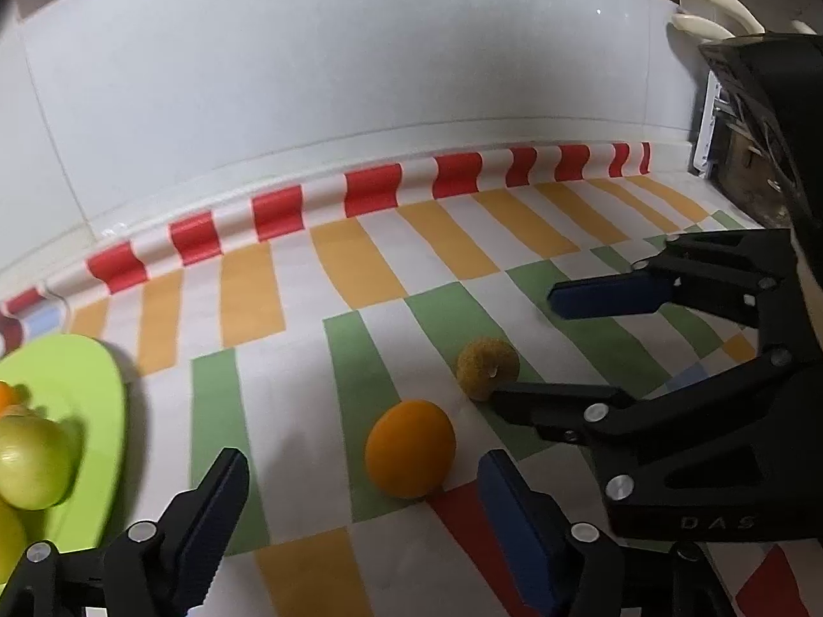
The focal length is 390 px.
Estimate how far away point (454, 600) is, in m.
0.113
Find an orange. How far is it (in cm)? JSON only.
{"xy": [410, 449], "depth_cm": 13.1}
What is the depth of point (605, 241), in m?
0.249
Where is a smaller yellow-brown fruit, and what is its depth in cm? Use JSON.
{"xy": [487, 368], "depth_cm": 15.5}
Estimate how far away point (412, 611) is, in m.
0.112
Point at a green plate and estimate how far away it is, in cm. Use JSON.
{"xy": [97, 379], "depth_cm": 18.1}
